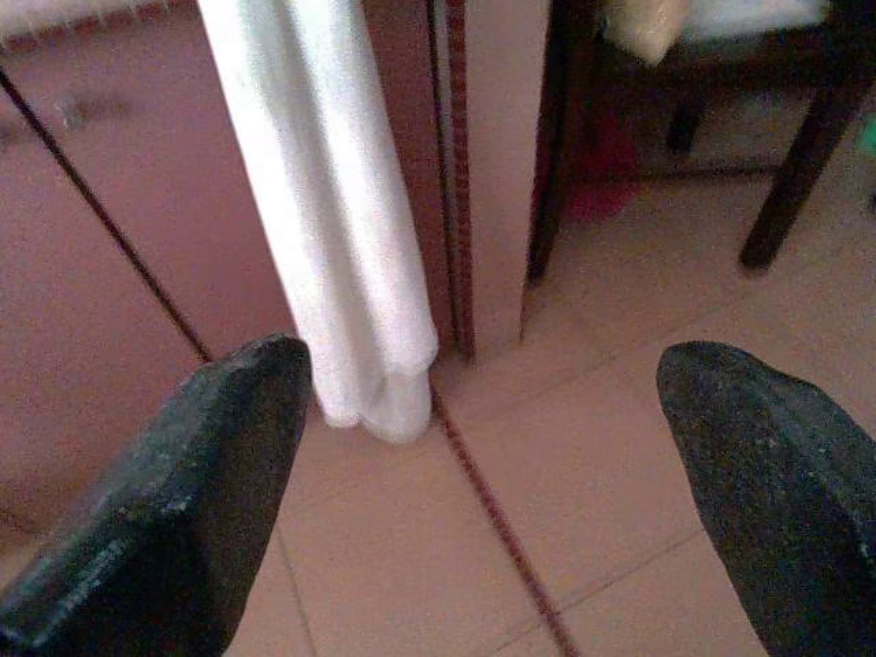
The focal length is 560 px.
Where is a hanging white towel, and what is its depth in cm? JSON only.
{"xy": [322, 205], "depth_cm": 46.9}
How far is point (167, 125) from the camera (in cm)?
45.4
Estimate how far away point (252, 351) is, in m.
0.085
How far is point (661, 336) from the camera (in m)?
0.889
